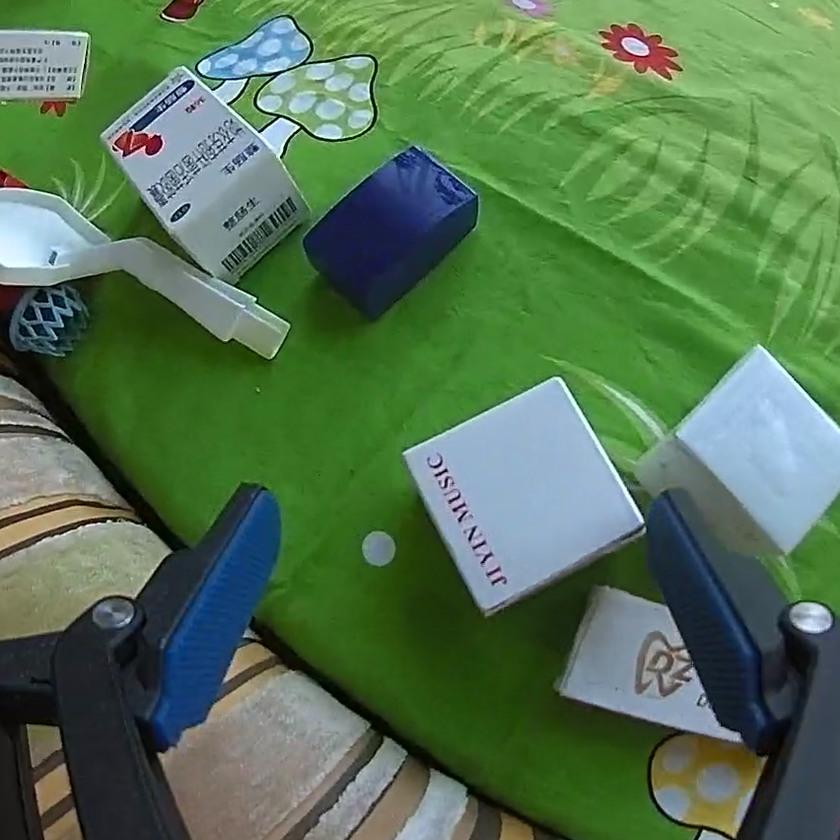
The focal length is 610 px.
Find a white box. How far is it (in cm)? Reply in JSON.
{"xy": [524, 493], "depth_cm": 12.5}
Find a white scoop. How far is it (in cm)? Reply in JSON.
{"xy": [20, 235], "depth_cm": 16.1}
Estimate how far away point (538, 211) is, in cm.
20.3
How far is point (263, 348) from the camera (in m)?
0.180
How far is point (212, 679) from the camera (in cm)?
7.5
